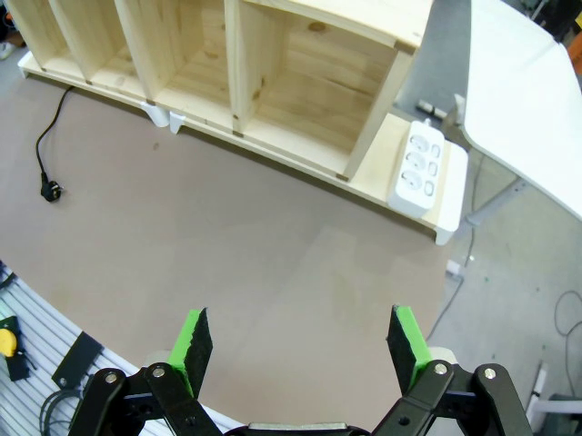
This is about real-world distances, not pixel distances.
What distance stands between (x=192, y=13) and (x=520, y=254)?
196.0cm

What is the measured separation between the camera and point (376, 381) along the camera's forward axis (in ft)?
1.55

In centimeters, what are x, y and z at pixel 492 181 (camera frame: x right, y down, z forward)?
(121.0, -26.6, 172.7)

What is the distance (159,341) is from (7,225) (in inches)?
16.39

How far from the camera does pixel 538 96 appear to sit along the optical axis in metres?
0.84

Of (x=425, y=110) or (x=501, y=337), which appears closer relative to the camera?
(x=501, y=337)

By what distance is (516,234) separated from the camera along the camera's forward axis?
164.7 centimetres

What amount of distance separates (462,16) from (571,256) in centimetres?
248.6

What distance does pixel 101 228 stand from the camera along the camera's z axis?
51.4 cm

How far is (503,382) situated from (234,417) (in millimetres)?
452

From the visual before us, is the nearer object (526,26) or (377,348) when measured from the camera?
(377,348)

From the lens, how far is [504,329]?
1.43m

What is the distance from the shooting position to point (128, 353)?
0.45 meters

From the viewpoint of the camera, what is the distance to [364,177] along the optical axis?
0.55 m

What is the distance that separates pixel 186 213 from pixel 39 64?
56.7 cm

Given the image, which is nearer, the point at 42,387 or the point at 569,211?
the point at 42,387

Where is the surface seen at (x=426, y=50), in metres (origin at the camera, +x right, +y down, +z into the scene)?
(1.049, -1.370, 2.182)

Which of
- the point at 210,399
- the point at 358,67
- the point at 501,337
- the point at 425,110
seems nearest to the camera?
the point at 210,399

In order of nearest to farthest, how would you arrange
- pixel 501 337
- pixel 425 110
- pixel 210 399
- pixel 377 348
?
1. pixel 210 399
2. pixel 377 348
3. pixel 501 337
4. pixel 425 110

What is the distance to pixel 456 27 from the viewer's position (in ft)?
7.90

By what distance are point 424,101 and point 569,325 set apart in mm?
1755

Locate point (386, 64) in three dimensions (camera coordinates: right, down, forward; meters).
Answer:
(0.160, -0.270, 0.495)

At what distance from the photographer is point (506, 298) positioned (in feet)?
4.89
